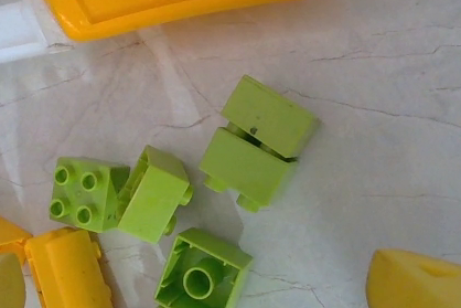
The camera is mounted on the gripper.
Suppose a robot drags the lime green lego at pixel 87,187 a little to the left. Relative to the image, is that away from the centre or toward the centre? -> away from the centre
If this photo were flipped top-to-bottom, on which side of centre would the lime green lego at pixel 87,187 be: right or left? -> left
